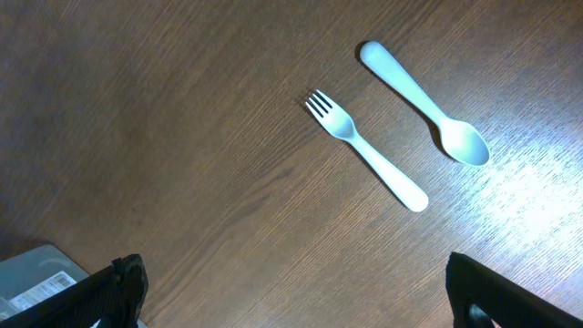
You're trying to reach the white fork at (331, 115). Move left or right?

right

Which way is the white spoon at (465, 144) from the gripper, left or right?

right

What's the along-axis gap between the gripper tips and the white fork at (331, 115) in inches? A rough figure will do.

about 8 inches

